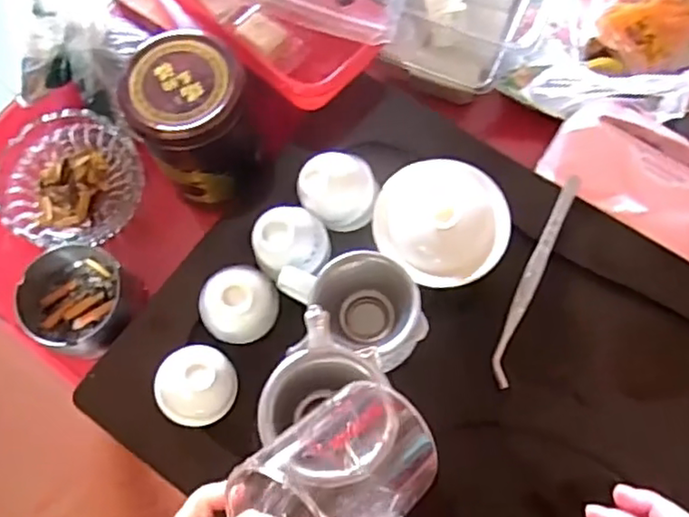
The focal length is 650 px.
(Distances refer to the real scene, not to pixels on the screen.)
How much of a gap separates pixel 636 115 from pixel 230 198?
1.061 ft

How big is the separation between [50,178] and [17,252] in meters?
0.077

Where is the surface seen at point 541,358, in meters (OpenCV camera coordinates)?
(0.144, 0.072, 0.477)

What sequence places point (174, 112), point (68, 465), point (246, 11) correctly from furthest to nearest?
point (68, 465) > point (246, 11) > point (174, 112)

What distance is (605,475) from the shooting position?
459 millimetres

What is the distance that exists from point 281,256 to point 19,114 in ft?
1.016

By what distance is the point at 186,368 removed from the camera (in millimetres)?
445

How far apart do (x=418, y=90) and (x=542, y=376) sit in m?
0.283

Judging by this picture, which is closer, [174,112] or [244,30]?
[174,112]

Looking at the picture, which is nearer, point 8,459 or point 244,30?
point 244,30

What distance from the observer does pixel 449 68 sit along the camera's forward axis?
0.580 m

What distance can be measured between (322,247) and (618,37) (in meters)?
0.290

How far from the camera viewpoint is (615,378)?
48.0 centimetres

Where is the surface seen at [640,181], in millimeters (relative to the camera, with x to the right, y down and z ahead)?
(219, -57, 481)

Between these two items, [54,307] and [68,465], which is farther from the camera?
[68,465]

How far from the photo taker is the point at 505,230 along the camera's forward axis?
1.485ft

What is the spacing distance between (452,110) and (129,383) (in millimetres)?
372

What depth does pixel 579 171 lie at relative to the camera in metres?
0.502

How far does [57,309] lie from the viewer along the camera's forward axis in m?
0.547

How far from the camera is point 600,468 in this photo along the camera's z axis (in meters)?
0.461

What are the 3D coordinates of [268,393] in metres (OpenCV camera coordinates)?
(-0.043, 0.075, 0.367)

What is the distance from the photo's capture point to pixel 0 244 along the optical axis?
583mm

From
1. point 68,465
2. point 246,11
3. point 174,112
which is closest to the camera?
point 174,112
